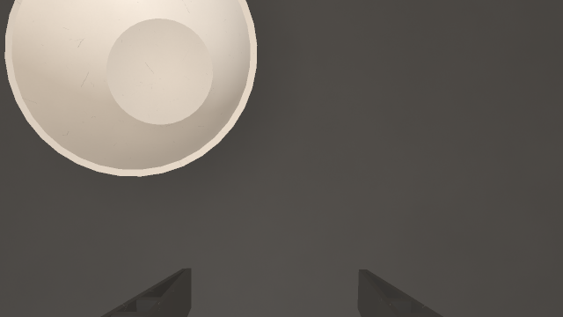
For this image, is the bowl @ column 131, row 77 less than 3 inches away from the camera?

no

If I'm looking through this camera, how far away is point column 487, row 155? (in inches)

6.4 inches

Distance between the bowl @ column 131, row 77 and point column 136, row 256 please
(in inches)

3.9 inches

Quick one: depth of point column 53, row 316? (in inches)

6.2 inches

